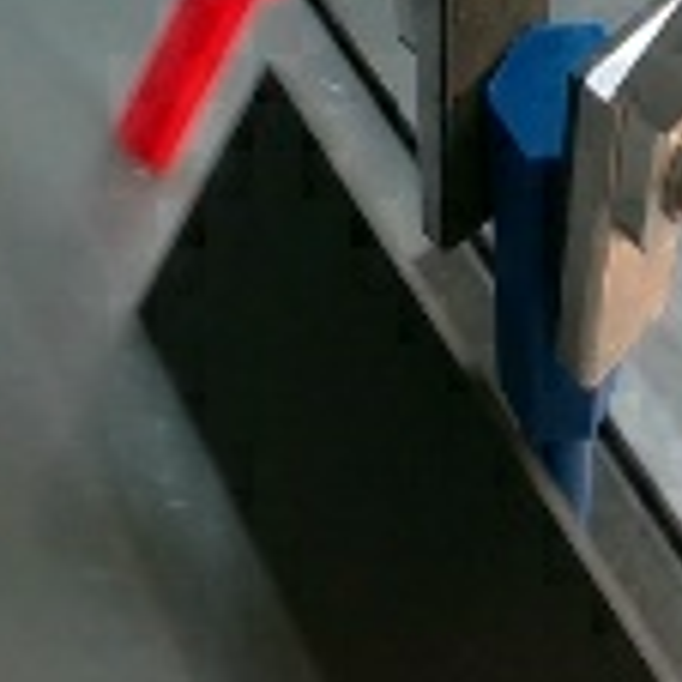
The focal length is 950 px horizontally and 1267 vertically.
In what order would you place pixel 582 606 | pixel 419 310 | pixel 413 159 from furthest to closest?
pixel 413 159, pixel 419 310, pixel 582 606

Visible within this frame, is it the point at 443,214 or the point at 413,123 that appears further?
the point at 413,123

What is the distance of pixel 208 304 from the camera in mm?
192

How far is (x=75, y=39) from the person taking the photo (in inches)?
10.66

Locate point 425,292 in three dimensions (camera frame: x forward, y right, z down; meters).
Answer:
(0.164, 0.015, -0.006)

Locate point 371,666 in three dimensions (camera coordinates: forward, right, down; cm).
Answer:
(16.1, 0.5, 4.2)

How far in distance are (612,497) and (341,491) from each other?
0.268ft

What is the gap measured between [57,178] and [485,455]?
114 mm

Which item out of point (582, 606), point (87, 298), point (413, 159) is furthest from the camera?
point (413, 159)

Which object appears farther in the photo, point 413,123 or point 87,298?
point 413,123

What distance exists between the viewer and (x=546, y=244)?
0.455 feet

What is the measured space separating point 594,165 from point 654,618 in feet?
0.378

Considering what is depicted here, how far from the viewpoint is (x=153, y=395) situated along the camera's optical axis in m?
0.189

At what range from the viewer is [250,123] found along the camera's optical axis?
0.619ft

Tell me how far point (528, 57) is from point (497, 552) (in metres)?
0.057

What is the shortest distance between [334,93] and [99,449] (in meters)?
0.284

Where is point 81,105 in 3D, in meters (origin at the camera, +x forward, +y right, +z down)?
(0.248, -0.063, -0.043)

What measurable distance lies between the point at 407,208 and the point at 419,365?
0.243m

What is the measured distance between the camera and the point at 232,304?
188 mm

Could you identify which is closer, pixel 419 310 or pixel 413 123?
pixel 419 310

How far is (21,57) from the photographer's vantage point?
0.793 ft

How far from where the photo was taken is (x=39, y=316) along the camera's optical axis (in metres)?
0.180

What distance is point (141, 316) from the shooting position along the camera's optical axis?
0.666ft
